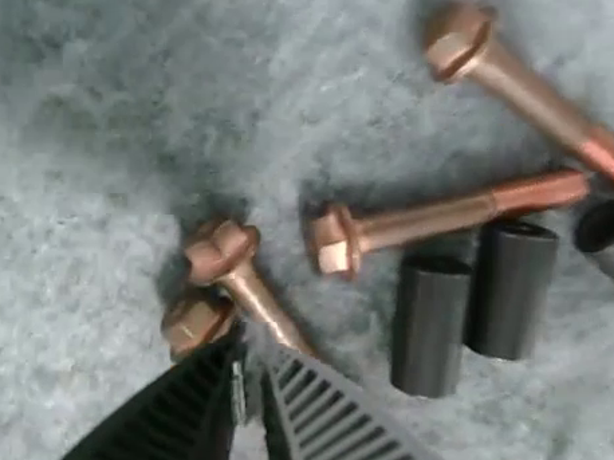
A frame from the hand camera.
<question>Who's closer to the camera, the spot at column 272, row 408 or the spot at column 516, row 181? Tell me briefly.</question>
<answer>The spot at column 272, row 408 sits closer.</answer>
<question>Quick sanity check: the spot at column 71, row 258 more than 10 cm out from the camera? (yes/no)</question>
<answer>Yes.</answer>
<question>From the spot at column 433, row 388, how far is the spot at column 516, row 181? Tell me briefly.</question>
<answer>Roughly 5.7 cm in a straight line.</answer>
